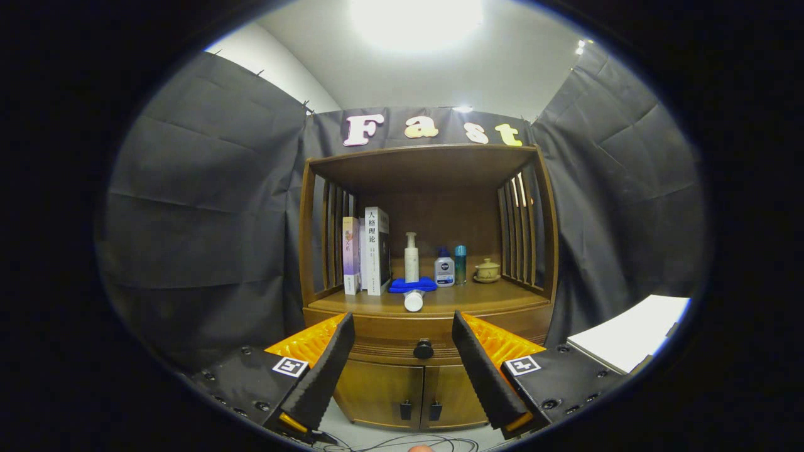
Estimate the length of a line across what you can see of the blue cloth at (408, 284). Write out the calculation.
Real size ≈ 12.5 cm
Edges: (390, 286), (435, 283)
Size in pixels = √((435 − 390)² + (286 − 283)²) = 45 px
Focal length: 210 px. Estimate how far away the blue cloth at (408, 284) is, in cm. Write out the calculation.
Distance = focal length × real size / size in pixels = 210 × 12.5 / 45 = 58.3 cm
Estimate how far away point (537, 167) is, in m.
0.38
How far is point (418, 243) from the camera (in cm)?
71.4
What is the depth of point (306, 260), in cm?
41.1
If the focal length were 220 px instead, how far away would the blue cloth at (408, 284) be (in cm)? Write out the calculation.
Distance = focal length × real size / size in pixels = 220 × 12.5 / 45 = 61.1 cm
